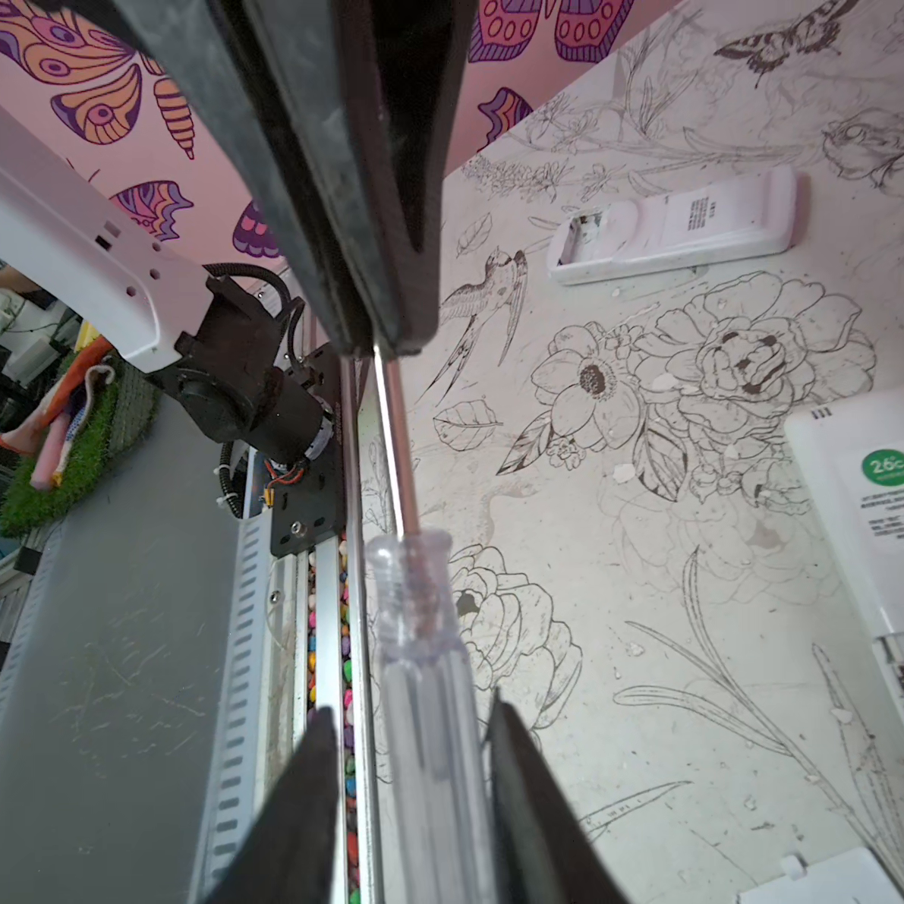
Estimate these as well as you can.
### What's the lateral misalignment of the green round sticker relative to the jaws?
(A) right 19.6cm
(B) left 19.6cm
A

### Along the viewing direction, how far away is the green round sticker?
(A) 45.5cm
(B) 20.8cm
B

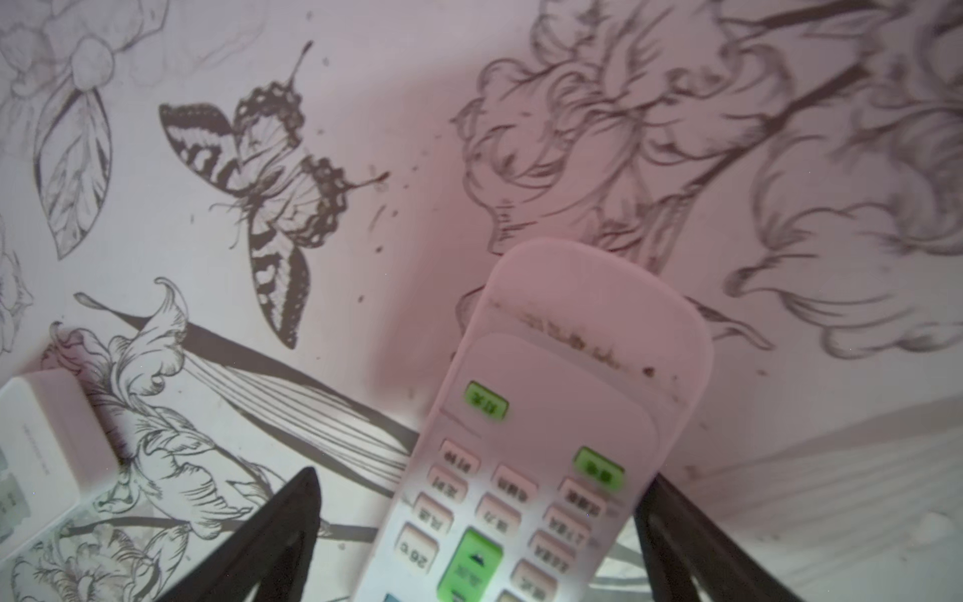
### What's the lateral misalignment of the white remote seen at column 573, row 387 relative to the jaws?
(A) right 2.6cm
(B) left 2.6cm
A

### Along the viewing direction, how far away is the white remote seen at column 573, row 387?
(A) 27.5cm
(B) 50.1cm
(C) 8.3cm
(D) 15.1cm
C

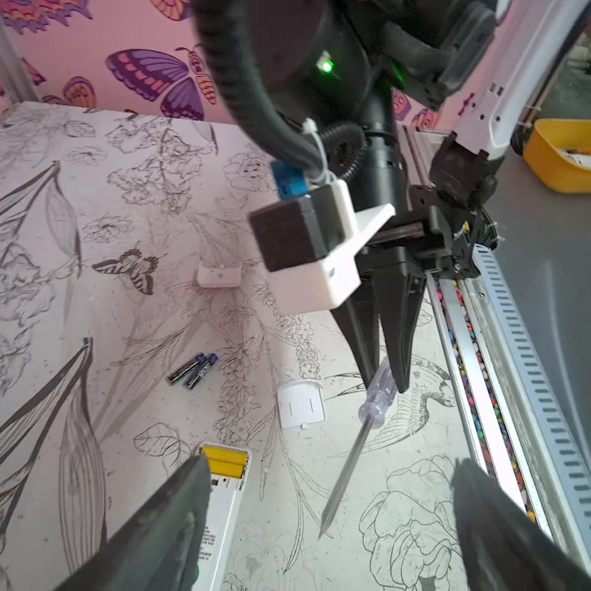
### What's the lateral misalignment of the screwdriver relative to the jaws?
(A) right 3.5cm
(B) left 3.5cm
A

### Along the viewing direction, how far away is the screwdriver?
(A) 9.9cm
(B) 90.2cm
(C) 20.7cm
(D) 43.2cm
C

